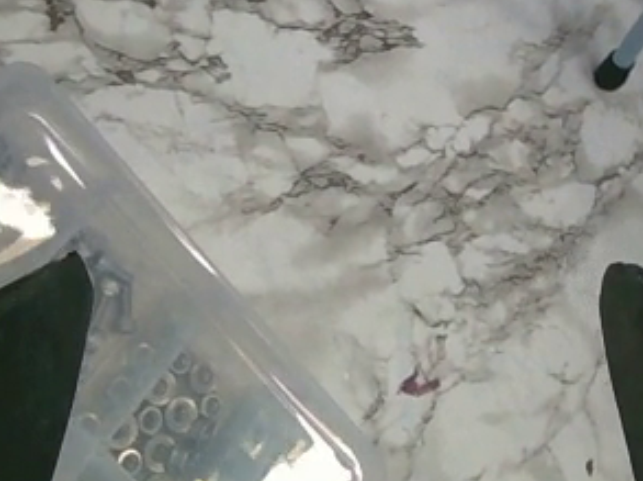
Operator: Could you estimate how far pixel (106, 170) is from the camera? In inches, please. Number only.
Robot: 12.5
Operator: What depth would a depth sensor at the camera report for pixel (161, 464)? In inches, please. Number only.
Robot: 12.7
Operator: Tell me the distance from the camera to pixel (549, 420). In inches, please. Number only.
Robot: 18.6
Operator: Which is closer: pixel (501, 475), pixel (262, 170)?
Robot: pixel (262, 170)
Operator: Pixel (262, 60) — depth? In inches, please. Number only.
Robot: 14.6
Operator: Can you tell how far pixel (183, 198) is from the camera? In inches, please. Number only.
Robot: 13.4
